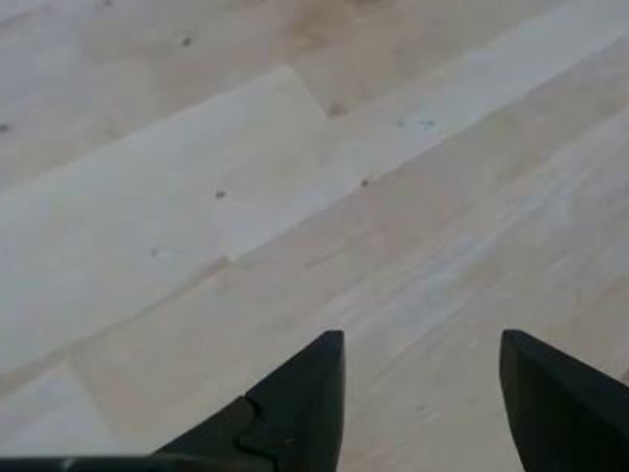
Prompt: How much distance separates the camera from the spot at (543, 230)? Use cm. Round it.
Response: 32 cm.

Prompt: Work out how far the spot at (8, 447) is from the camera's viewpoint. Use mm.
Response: Maybe 245 mm.

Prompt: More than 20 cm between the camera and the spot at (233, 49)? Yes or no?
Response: Yes.

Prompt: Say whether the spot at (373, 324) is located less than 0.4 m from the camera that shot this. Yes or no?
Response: Yes.

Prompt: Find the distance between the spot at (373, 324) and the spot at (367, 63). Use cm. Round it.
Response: It's about 17 cm.

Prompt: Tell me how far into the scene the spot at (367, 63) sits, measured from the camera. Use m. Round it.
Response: Around 0.34 m.

